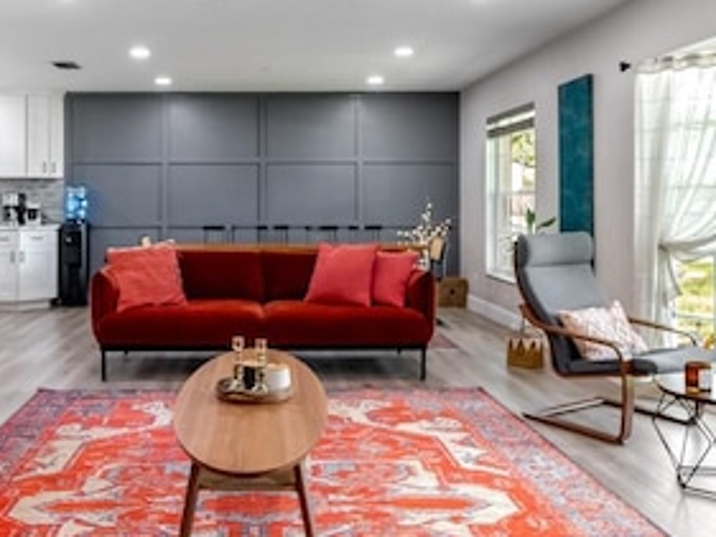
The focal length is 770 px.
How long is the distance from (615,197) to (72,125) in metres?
6.32

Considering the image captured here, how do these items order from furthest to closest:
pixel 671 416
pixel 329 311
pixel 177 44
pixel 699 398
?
pixel 177 44 > pixel 329 311 > pixel 671 416 > pixel 699 398

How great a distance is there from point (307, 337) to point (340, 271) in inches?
24.6

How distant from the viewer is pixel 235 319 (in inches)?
207

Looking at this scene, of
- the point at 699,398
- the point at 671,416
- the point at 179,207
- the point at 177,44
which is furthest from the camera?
the point at 179,207

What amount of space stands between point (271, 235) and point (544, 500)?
6548mm

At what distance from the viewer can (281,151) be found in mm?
9341

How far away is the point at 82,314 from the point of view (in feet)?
26.8

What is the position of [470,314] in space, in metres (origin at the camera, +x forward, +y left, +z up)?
(8.76, -1.17, -0.47)

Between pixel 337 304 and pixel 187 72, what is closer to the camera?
pixel 337 304

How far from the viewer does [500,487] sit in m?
3.38

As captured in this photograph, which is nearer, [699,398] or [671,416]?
[699,398]

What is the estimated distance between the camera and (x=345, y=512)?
9.94ft

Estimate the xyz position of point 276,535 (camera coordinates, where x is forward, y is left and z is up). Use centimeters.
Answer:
(280, 30, -93)

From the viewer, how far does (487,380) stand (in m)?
5.40

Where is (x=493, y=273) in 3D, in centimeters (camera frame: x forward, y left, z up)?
(842, -136, -2)

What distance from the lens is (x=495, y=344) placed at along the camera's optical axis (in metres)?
6.77

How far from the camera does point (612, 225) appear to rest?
5.70m

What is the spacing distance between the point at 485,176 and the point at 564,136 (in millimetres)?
2463

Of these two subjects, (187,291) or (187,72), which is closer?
(187,291)

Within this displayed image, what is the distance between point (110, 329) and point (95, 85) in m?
4.41

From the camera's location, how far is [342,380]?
17.4 ft

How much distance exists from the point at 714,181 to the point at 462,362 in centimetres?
211
